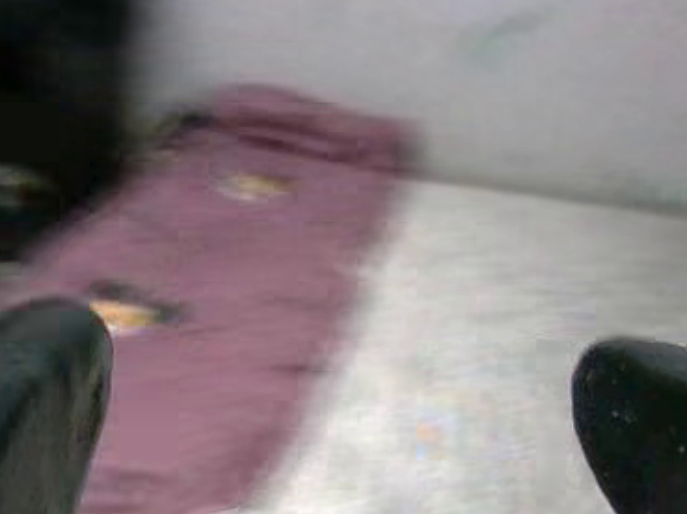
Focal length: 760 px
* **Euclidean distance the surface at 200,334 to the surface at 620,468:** 81.5 centimeters
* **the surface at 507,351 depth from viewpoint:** 94.1 centimeters
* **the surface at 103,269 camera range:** 100.6 centimeters
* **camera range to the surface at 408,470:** 71.3 centimeters
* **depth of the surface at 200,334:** 87.9 centimeters
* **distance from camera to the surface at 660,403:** 8.5 centimeters
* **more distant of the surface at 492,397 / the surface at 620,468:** The surface at 492,397
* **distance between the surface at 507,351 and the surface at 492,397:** 11.1 centimeters
